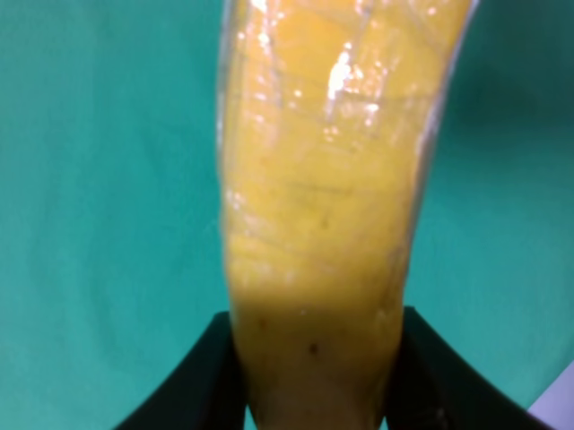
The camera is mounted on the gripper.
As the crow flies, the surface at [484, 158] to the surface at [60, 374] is 27.2 centimetres.
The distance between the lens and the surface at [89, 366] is 32.2 centimetres.
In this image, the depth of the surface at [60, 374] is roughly 32.4 centimetres.
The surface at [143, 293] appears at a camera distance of 31.1 centimetres.
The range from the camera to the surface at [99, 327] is 31.6 centimetres.
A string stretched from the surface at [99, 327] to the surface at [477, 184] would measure 22.8 centimetres.
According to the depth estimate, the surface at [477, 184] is 30.0 centimetres from the camera.
